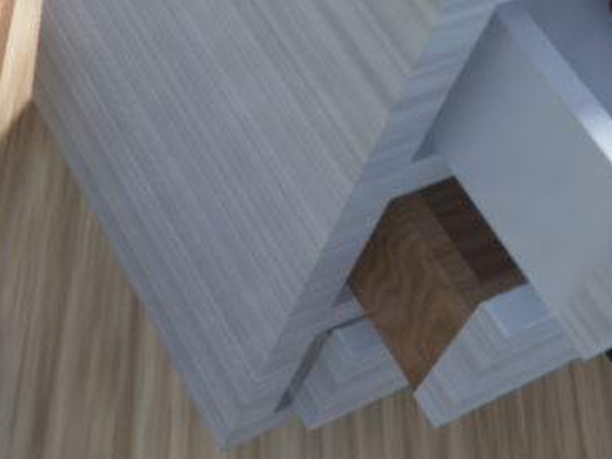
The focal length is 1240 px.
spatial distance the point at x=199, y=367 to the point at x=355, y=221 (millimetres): 137
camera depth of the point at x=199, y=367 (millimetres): 456
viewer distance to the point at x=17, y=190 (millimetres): 502
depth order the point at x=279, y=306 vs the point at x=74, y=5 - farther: point at x=74, y=5
